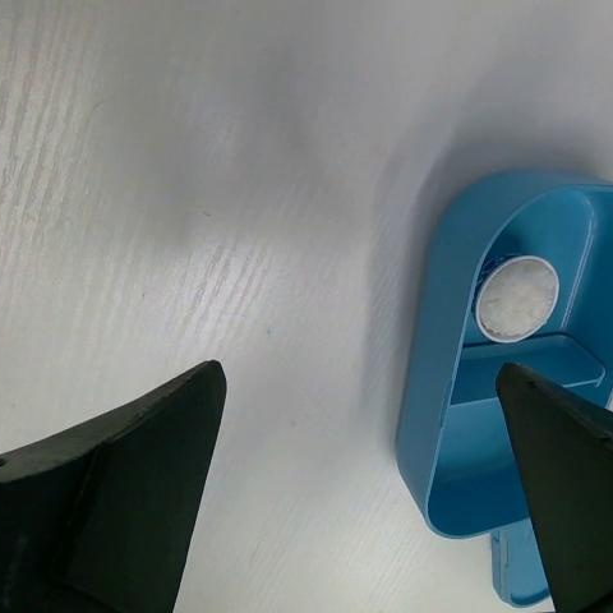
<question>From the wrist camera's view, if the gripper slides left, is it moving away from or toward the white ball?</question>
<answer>away from</answer>
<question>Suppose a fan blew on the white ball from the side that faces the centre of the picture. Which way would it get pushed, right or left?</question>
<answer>right</answer>
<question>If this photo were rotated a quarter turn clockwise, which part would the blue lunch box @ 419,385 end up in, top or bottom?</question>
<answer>bottom</answer>
